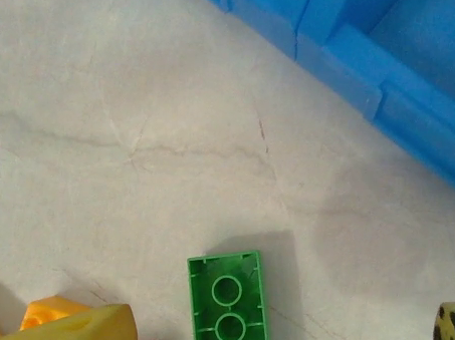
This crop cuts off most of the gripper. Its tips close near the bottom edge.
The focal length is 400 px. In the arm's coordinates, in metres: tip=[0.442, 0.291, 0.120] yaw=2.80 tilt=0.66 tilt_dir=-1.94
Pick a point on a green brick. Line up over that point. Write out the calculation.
Green brick: pixel (229, 329)
Spot straight below the gripper: (279, 290)
Offset right in the picture: about -0.022 m
Offset up in the picture: about -0.015 m
Picture right, in the arm's axes = (cos(yaw), sin(yaw)) = (cos(2.80), sin(2.80)) = (-0.942, 0.335)
Picture up, in the arm's axes = (-sin(yaw), cos(yaw)) = (-0.335, -0.942)
Move = offset right * picture right + offset up * picture up = -0.022 * (-0.942, 0.335) + (-0.015) * (-0.335, -0.942) = (0.026, 0.007) m
Goal = tip + move = (0.442, 0.291) + (0.026, 0.007) = (0.468, 0.298) m
Length of the move = sqrt(0.026^2 + 0.007^2) = 0.027 m
Lined up to begin with (within 0.02 m)? 0.027 >= 0.02, so no
